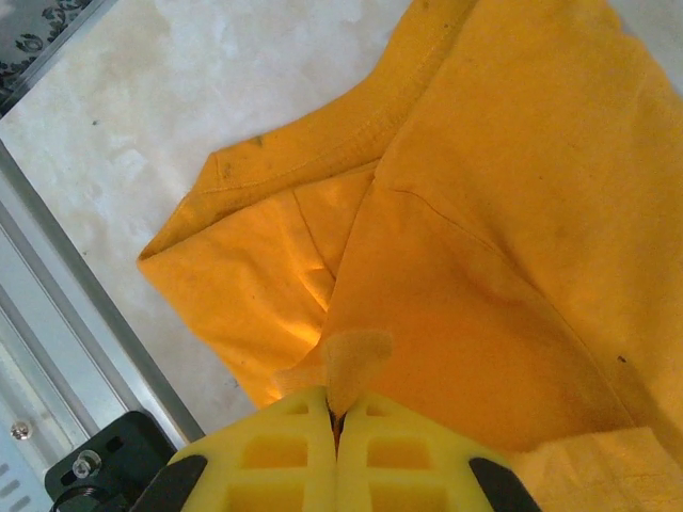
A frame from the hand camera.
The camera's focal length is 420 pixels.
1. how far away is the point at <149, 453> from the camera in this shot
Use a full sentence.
From the lens, the point at <149, 453> is about 21.1cm away.
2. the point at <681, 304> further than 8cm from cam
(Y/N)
Y
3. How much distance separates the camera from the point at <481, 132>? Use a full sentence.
The point at <481, 132> has a depth from the camera of 16.5cm.
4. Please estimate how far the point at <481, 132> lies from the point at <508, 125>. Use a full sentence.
distance from the point at <481, 132> to the point at <508, 125> is roughly 1.0cm
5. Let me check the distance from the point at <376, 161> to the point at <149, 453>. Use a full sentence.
Measured point to point, the point at <376, 161> and the point at <149, 453> are 18.1cm apart.
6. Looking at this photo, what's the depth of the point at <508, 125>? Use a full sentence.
The z-distance from the camera to the point at <508, 125> is 16.3cm.
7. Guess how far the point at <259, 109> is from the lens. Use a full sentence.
From the lens, the point at <259, 109> is about 19.2cm away.
